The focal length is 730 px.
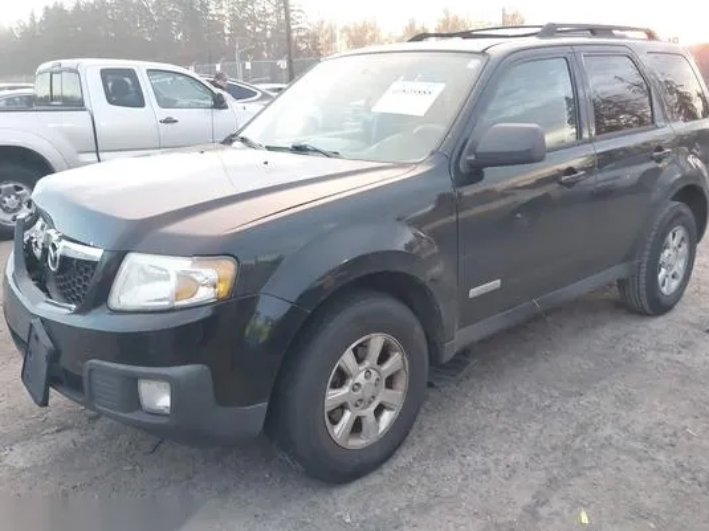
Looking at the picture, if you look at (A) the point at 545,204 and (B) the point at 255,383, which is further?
(A) the point at 545,204

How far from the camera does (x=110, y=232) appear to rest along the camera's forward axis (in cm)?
273

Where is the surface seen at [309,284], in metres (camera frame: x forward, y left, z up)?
(2.74, 0.17, -0.07)

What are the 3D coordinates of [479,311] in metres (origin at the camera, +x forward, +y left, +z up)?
(3.62, -0.62, -0.23)

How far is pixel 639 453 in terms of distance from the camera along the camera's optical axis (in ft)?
11.0

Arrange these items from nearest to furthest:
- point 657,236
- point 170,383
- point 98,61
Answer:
point 170,383 → point 657,236 → point 98,61

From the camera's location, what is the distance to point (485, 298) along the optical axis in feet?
11.9

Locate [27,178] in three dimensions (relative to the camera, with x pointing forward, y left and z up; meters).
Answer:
(7.80, 3.48, 0.93)

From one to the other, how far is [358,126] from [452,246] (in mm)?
880

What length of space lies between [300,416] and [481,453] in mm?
1001

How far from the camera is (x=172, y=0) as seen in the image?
47.1 meters

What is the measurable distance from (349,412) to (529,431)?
103cm

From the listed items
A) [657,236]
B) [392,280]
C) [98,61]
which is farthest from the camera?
[98,61]

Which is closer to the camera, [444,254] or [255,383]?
[255,383]

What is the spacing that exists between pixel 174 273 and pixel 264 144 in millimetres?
1584

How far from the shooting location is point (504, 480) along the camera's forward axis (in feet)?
10.4

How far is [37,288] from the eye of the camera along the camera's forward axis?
3.13m

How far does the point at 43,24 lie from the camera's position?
52.9m

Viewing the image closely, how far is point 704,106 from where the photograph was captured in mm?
5242

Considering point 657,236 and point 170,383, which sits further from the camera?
point 657,236

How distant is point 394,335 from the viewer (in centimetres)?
311

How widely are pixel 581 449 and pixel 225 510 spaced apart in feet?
5.33

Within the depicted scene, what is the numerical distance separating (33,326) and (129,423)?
2.02 feet
